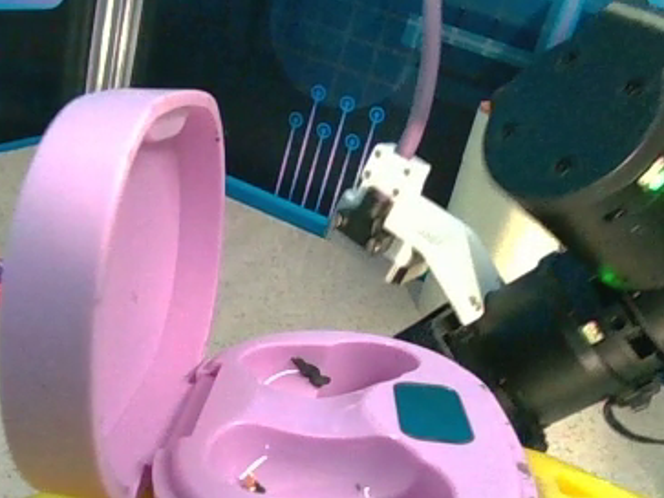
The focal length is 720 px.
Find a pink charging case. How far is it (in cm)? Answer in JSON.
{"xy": [344, 493], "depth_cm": 7.5}
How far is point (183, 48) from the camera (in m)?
0.861
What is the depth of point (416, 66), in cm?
75.6
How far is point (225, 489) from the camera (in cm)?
6.4
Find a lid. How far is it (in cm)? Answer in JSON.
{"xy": [92, 293], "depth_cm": 5.2}
